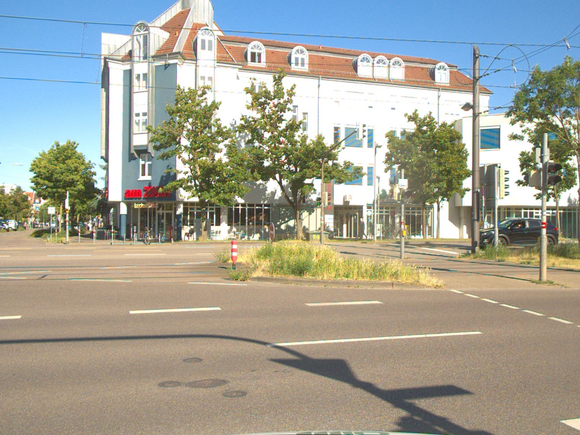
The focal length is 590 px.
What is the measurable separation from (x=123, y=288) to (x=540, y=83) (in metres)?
20.0

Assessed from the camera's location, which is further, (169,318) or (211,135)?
(211,135)

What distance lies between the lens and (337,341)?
726 cm

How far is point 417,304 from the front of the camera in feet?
34.0

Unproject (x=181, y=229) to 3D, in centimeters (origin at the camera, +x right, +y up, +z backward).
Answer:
(-873, -91, -4731)

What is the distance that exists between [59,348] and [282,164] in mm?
36680

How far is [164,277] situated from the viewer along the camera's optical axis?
14.9 metres

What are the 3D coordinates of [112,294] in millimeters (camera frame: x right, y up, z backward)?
(-3514, -1453, -11733)

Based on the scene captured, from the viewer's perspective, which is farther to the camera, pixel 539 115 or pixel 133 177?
pixel 133 177

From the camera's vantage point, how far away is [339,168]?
150 ft

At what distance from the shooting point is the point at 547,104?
81.5ft

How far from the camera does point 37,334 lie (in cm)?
772

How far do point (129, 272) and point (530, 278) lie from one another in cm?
1076

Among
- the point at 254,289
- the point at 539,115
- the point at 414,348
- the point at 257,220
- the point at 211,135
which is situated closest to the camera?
the point at 414,348

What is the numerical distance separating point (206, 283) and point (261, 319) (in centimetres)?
473

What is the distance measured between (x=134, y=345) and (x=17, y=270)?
40.4 ft

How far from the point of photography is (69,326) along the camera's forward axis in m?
8.31

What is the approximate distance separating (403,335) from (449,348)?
771 millimetres

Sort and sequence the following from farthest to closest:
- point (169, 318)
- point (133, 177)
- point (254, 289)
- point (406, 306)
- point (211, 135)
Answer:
point (133, 177) → point (211, 135) → point (254, 289) → point (406, 306) → point (169, 318)

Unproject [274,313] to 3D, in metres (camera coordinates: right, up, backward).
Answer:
(-0.24, -1.45, -9.31)

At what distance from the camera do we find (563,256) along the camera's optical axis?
73.6 feet

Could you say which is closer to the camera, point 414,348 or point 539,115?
point 414,348

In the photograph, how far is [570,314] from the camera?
30.7 feet
